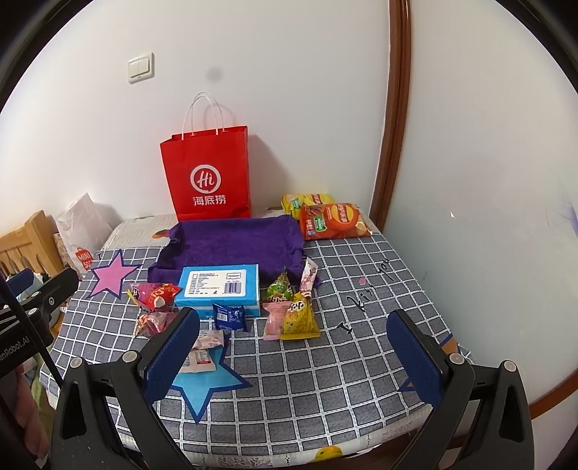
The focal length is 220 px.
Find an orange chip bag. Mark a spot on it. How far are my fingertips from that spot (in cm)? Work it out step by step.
Where the fingertips would meet: pixel (295, 307), depth ≈ 12.9 cm
Orange chip bag: pixel (336, 219), depth ≈ 58.7 cm
Forward = object depth - fingertip depth = 58.7 - 12.9 = 45.8 cm
Right of the fingertips ≈ 11.2 cm
Down from the fingertips ≈ -10.7 cm
Total distance = √(forward² + right² + down²) = √(45.8² + 11.2² + (-10.7)²) = 48.3 cm
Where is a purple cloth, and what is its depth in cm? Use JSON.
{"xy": [271, 243], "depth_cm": 56.6}
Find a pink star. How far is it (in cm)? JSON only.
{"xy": [111, 276], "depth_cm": 43.2}
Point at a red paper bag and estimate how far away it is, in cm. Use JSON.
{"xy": [205, 163], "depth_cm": 50.2}
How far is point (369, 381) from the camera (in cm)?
29.1
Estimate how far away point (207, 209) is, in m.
0.587
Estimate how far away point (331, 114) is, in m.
0.592
